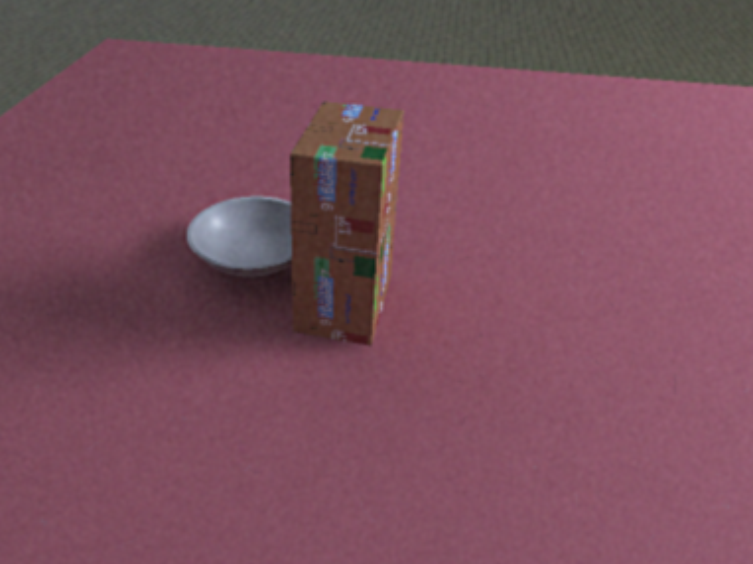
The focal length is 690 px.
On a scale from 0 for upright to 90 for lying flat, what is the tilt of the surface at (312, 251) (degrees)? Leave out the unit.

0

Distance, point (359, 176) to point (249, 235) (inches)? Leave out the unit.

7.3

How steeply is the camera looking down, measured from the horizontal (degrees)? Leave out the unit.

38

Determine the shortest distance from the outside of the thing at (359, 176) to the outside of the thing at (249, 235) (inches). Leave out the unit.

0.2

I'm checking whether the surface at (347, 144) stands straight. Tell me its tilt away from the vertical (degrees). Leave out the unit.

90

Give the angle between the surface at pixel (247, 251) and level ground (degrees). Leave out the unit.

0

